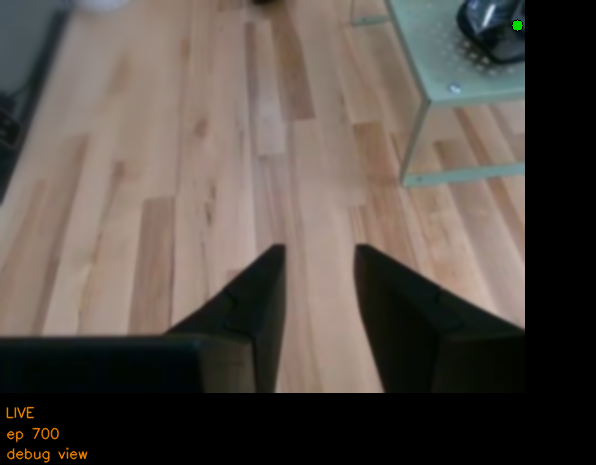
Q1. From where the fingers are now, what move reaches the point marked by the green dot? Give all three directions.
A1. right 17.5 centimetres; up 8.6 centimetres; forward 22.5 centimetres

